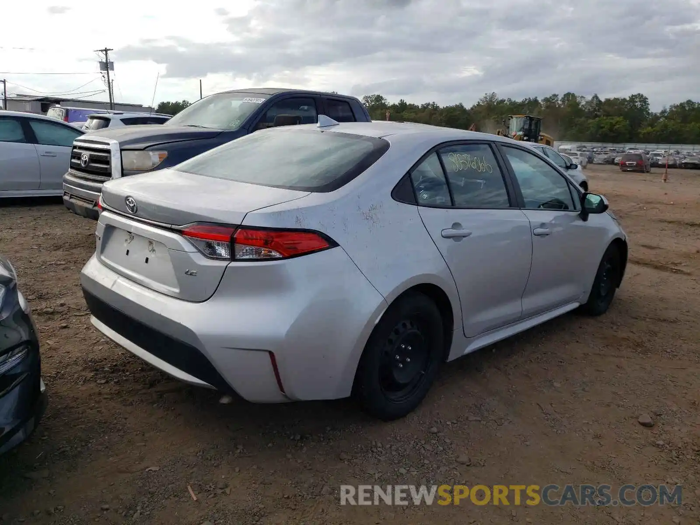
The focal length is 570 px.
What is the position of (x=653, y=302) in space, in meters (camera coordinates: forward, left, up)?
(5.62, -3.02, -0.40)

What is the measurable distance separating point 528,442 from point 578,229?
196 centimetres

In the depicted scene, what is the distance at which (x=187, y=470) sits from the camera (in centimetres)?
261

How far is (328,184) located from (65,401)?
74.1 inches

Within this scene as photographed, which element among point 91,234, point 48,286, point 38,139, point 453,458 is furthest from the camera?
point 38,139

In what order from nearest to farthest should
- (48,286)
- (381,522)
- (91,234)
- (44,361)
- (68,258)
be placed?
(381,522), (44,361), (48,286), (68,258), (91,234)

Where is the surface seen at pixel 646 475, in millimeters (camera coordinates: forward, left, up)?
(2805, -1471, -1058)

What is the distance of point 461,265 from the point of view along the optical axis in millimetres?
3203

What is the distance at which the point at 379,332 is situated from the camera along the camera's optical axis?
278 centimetres

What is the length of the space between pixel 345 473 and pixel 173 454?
0.83 m

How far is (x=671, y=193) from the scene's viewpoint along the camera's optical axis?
2047 cm

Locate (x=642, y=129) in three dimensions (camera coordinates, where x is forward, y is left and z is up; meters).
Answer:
(74.25, -38.47, 17.50)

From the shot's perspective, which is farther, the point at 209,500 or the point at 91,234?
the point at 91,234

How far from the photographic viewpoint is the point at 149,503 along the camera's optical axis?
2.39 meters

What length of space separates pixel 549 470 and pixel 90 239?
19.3 ft

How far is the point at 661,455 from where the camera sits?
9.78ft

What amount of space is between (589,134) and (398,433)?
260 ft

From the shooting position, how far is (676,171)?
4200cm

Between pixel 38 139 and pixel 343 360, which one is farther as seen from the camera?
pixel 38 139

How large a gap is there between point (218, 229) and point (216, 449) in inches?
43.8

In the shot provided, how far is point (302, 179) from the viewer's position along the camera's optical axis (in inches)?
114

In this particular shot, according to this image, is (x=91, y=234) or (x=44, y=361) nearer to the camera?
(x=44, y=361)

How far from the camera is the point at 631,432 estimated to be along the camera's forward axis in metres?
3.19
